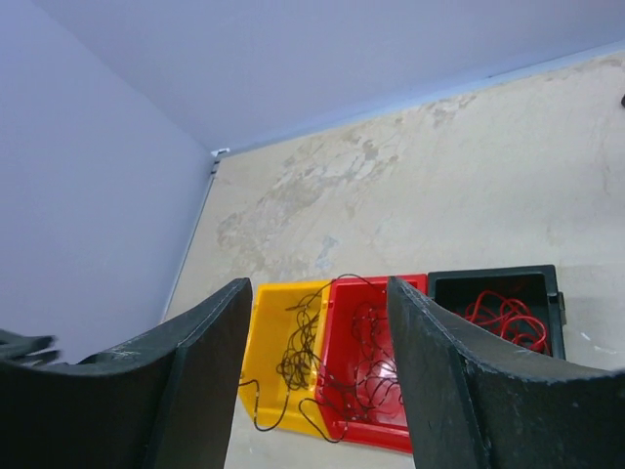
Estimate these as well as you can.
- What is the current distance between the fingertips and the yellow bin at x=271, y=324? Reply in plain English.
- The yellow bin at x=271, y=324 is 41.3 cm away.
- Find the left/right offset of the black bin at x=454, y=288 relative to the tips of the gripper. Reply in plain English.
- Close to 14.5 cm to the right.
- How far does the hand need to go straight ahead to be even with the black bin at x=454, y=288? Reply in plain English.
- Estimated 14.0 cm.
